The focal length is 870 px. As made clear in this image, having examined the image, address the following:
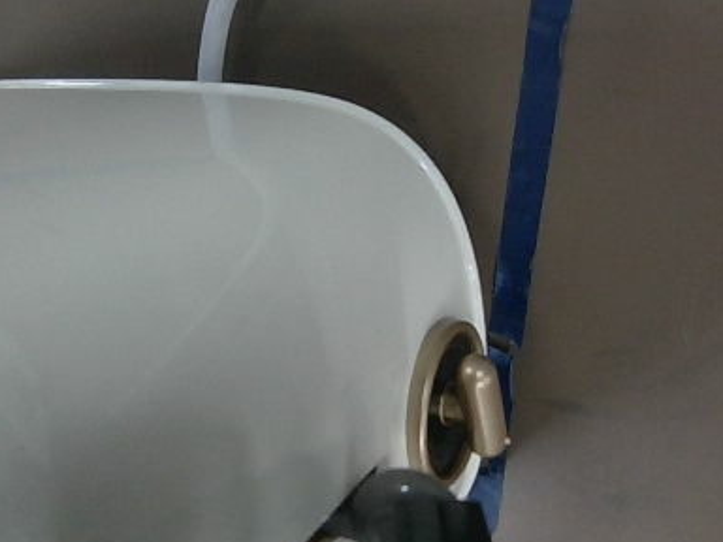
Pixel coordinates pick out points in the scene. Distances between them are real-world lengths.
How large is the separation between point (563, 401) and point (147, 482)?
0.137 m

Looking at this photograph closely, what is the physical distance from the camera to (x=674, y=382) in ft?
0.724

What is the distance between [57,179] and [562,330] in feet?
0.435

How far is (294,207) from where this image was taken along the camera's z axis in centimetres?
17.7

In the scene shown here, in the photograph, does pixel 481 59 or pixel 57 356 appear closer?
pixel 57 356

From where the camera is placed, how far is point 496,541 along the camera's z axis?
266 millimetres

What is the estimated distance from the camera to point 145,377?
0.136 metres

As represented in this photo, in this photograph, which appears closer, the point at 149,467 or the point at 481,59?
the point at 149,467

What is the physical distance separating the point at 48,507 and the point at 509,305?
0.142 m

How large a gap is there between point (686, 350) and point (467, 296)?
57mm

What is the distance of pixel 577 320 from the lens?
22.7 cm

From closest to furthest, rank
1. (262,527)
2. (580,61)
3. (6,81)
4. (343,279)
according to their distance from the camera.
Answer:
1. (262,527)
2. (343,279)
3. (580,61)
4. (6,81)

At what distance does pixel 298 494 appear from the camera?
155 millimetres

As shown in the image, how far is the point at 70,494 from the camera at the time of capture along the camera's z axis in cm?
12.4

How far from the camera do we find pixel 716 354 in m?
0.213

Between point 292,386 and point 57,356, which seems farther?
point 292,386

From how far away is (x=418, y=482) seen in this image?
0.172 meters

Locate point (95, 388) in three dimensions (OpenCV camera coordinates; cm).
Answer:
(-3.9, 1.7, 13.1)

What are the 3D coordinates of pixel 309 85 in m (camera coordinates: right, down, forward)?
(-0.014, -0.052, 0.242)

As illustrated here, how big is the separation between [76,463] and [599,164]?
140mm

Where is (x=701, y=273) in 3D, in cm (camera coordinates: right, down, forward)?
(8.2, 0.1, 20.8)

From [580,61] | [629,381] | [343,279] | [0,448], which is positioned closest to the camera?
[0,448]

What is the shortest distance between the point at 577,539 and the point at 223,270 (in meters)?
0.150
